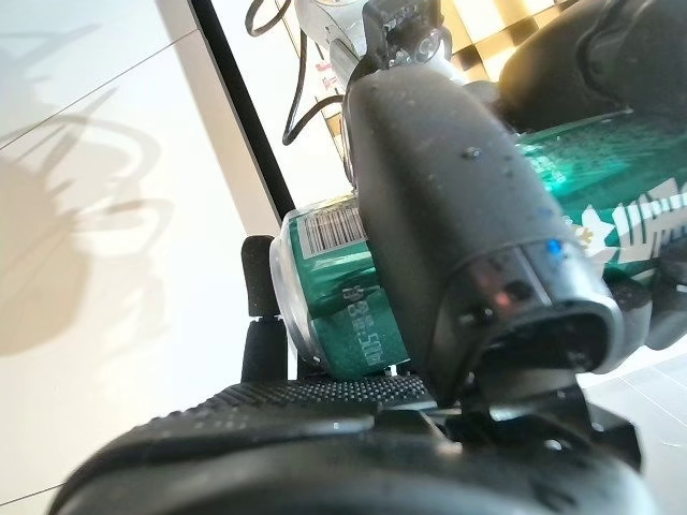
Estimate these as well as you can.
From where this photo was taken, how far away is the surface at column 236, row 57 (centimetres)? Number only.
33.3

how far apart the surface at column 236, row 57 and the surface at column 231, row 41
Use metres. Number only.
0.018

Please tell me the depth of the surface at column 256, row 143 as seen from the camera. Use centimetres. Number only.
34.4

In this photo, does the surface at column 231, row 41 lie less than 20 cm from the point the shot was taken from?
No

